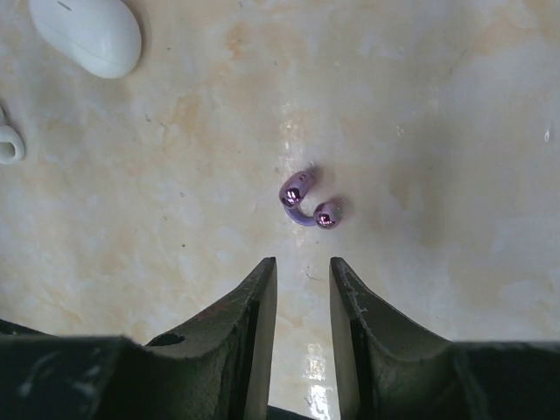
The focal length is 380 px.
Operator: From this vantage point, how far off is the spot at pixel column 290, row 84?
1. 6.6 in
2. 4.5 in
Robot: 1. 6.6 in
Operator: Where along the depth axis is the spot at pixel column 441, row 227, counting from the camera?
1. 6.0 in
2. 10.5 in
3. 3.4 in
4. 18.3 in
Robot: 1. 6.0 in
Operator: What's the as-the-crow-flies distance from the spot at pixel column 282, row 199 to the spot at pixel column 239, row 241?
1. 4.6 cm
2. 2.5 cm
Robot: 1. 4.6 cm
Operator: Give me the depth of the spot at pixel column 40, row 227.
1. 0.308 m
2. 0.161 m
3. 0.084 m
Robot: 1. 0.308 m
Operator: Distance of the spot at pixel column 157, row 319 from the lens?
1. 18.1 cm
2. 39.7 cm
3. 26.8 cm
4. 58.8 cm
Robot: 3. 26.8 cm
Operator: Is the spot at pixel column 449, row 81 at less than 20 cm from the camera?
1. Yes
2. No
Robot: 1. Yes
